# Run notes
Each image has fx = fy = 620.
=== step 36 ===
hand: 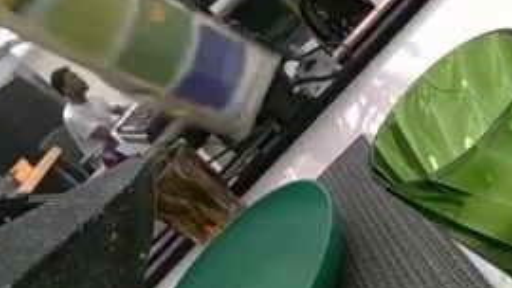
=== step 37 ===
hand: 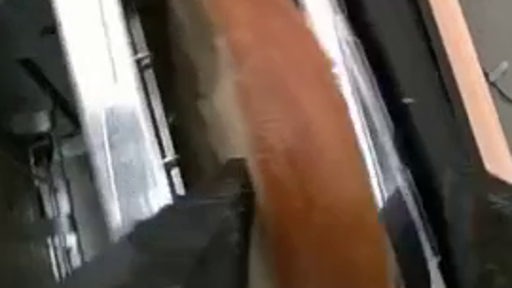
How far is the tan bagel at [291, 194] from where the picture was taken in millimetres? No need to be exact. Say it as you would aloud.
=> Ninety-two millimetres
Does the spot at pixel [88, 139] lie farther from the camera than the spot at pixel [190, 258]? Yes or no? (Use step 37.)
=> Yes
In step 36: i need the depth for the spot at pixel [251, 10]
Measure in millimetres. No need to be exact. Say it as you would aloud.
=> One thousand three hundred twenty-four millimetres
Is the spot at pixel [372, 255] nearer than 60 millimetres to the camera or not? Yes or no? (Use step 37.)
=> No
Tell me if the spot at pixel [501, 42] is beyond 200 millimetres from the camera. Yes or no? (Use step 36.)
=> Yes
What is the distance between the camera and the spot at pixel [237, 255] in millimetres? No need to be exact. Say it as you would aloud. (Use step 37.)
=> Ninety-one millimetres
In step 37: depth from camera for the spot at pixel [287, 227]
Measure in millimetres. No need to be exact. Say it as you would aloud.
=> Ninety-two millimetres
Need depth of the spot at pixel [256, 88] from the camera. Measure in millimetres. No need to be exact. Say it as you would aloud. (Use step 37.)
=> Ninety-seven millimetres
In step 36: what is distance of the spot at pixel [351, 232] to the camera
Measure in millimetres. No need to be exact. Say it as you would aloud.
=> Five hundred twenty millimetres
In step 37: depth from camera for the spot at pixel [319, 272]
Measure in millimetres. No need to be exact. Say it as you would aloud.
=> Ninety-two millimetres
